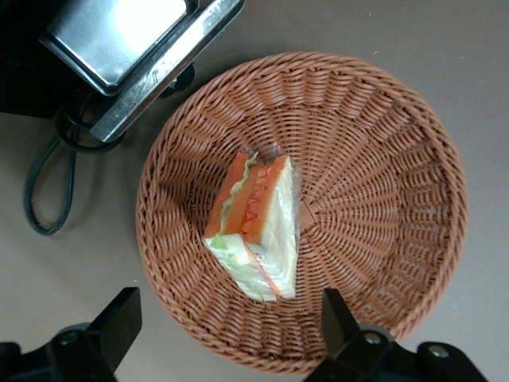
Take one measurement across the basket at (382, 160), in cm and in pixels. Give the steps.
True span ≈ 29.2 cm
Opposite edges: (144, 265), (457, 153)
Span in pixels = √((457 − 144)² + (265 − 153)²) = 332 px
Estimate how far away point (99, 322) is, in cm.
11.6
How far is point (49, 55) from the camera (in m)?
0.234
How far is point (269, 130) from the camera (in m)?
0.298
